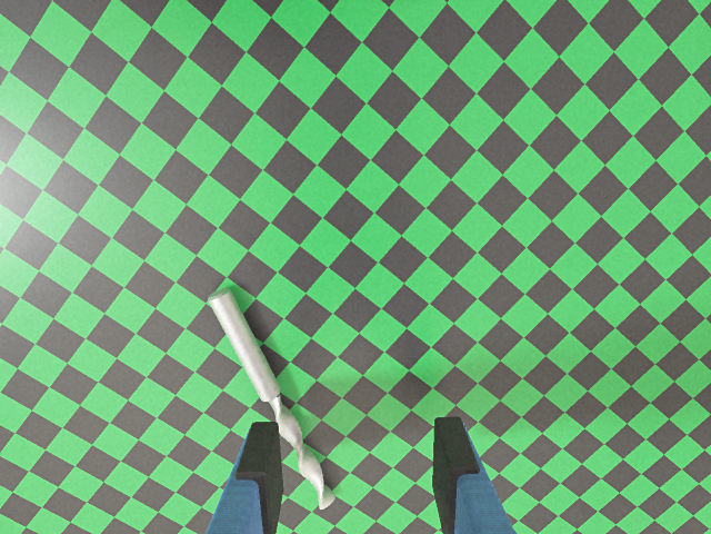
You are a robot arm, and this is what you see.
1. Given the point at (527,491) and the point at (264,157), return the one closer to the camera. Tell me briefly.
Should be the point at (264,157).
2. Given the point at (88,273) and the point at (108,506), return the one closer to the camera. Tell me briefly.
The point at (88,273), I think.
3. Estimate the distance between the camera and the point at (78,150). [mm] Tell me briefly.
103 mm from the camera.
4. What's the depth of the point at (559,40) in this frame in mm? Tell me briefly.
Somewhere near 102 mm.
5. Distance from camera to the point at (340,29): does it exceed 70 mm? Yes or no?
yes
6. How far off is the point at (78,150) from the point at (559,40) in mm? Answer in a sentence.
It comes to 106 mm.
